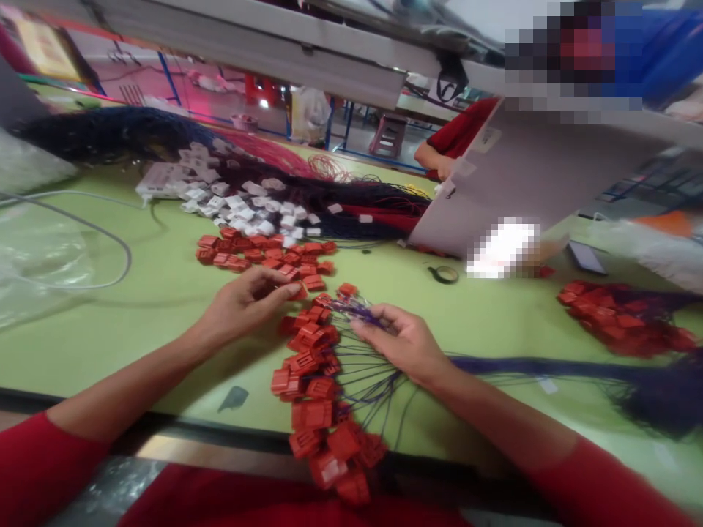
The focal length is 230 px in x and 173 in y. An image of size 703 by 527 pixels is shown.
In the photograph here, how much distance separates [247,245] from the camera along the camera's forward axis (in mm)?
421

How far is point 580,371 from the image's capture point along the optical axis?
1.148 feet

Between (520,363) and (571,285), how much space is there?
295 millimetres

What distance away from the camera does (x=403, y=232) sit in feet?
1.711

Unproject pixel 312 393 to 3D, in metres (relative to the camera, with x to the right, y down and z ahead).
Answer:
(-0.042, 0.187, 0.257)

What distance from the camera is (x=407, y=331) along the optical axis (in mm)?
250

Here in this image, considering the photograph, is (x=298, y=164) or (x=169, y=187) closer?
(x=169, y=187)

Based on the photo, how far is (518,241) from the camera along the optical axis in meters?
0.454

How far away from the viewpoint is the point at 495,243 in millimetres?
445

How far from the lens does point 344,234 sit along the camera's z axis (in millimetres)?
505

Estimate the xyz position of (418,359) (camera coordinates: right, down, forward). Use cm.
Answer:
(6.5, 12.3, 22.2)

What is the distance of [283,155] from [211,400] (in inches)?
31.39

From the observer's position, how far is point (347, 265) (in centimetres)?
45.0

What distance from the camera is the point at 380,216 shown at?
0.516 m

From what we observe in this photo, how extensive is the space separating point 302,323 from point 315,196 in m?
0.359

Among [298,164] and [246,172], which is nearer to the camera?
[246,172]

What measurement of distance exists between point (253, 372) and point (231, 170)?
0.471m

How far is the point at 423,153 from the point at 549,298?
756 millimetres

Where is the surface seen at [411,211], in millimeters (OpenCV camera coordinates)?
(132, -150, 498)

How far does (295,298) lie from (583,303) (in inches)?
20.90
